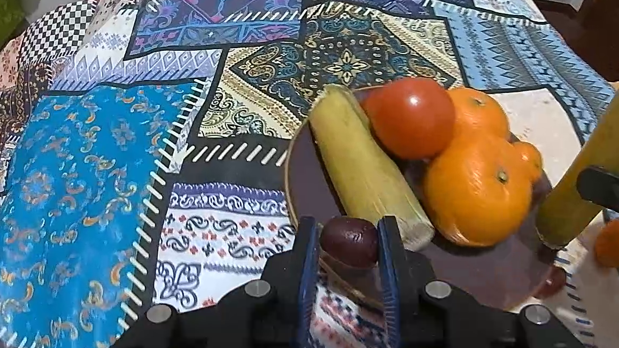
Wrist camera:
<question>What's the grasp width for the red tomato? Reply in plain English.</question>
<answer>The physical width of the red tomato comes out to 47mm.</answer>
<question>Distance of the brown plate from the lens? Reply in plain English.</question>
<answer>The distance from the camera to the brown plate is 170mm.</answer>
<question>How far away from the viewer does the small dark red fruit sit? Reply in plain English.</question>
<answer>By my estimate, the small dark red fruit is 114mm from the camera.</answer>
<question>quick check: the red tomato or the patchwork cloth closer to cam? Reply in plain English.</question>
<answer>Depth-wise, of the red tomato and the patchwork cloth, the nearer is the red tomato.</answer>
